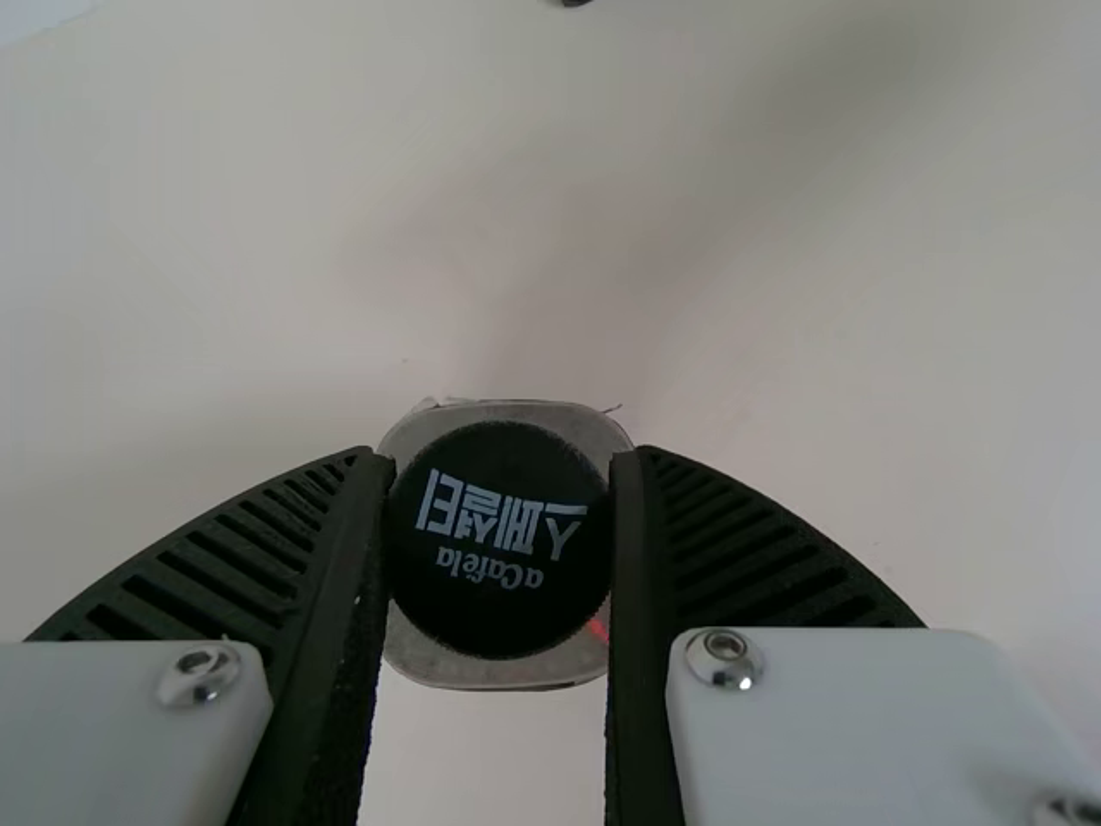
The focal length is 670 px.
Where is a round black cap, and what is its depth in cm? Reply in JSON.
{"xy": [499, 520], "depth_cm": 10.9}
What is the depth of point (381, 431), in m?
0.28
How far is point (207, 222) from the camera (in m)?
0.30
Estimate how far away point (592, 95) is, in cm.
33.0
